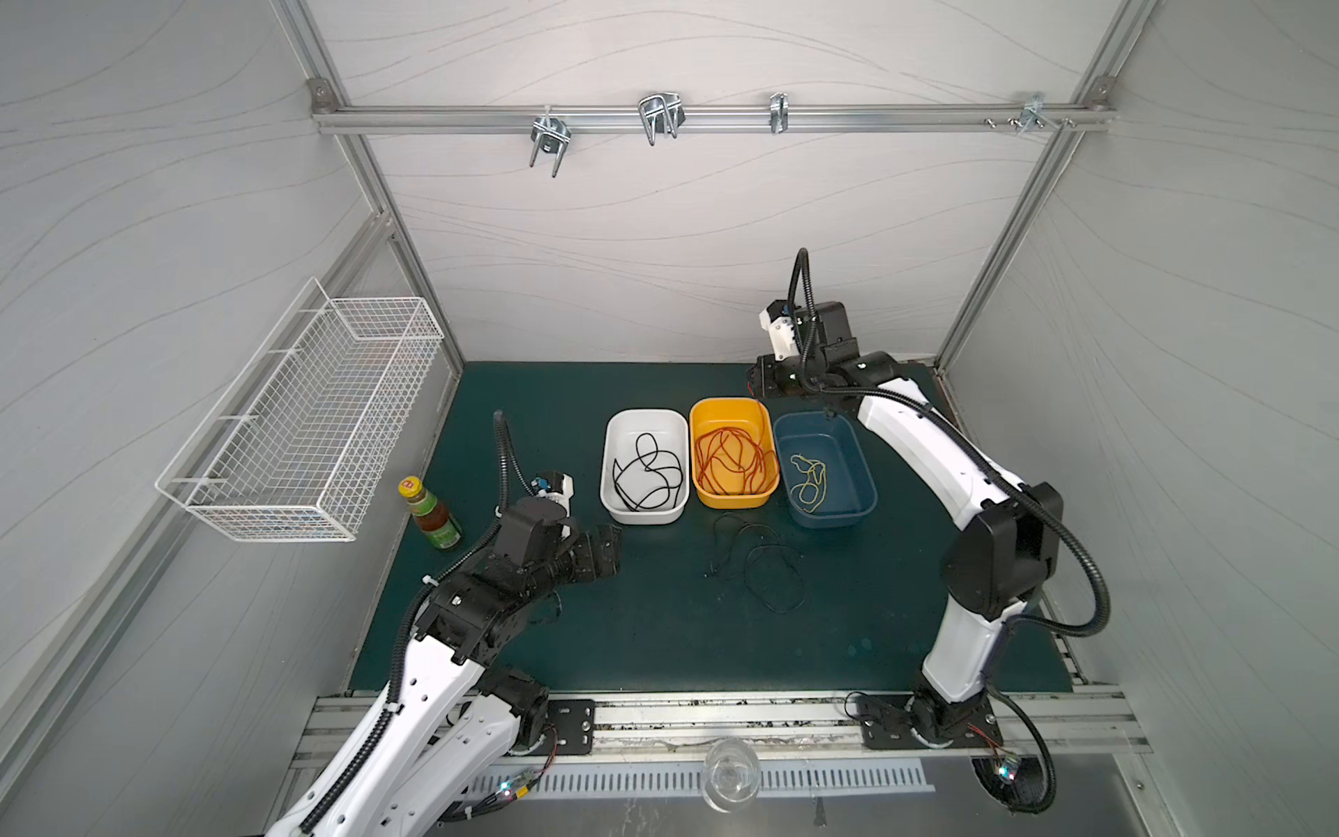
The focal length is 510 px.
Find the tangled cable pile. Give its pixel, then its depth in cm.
(754, 550), 91.9 cm
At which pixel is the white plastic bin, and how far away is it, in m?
(645, 471), 1.020 m
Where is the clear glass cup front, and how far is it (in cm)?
(731, 774), 64.8 cm
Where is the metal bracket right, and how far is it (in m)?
(1033, 111), 0.781 m
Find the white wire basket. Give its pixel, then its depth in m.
(289, 438), 0.686 m
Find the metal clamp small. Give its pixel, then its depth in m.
(778, 114), 0.800 m
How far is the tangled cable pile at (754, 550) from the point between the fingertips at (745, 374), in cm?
31.8
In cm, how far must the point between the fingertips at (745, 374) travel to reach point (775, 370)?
11.2
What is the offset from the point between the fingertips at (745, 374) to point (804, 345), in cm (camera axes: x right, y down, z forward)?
5.5, -2.6, -18.6
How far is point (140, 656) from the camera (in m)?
0.52
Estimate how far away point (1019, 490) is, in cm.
49.0
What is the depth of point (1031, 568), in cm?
50.9
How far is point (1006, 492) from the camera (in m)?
0.49
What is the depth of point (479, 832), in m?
0.67
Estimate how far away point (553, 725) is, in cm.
74.3
